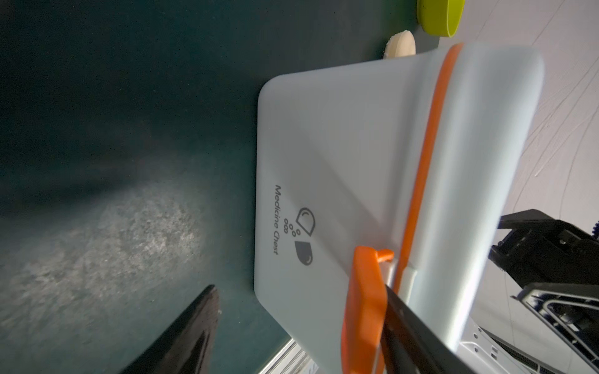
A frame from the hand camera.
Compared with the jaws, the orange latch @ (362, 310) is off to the right.
